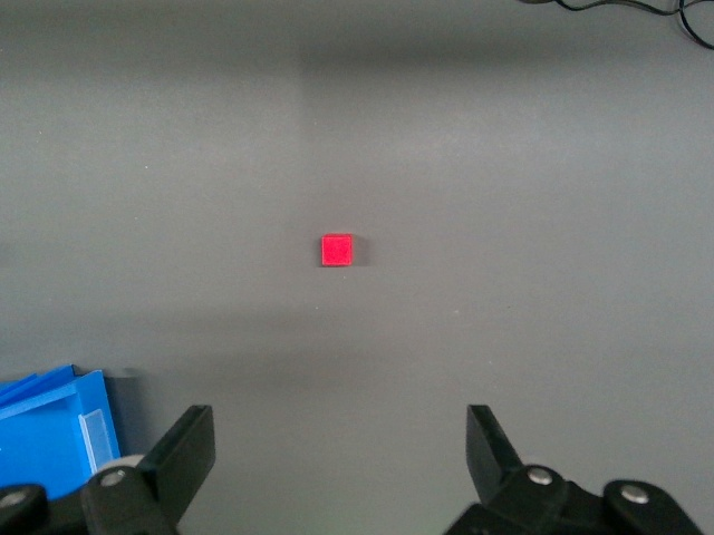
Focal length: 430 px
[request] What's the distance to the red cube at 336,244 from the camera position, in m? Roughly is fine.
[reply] Close to 0.57 m.
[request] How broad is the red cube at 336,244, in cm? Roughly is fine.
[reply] Something like 4 cm.
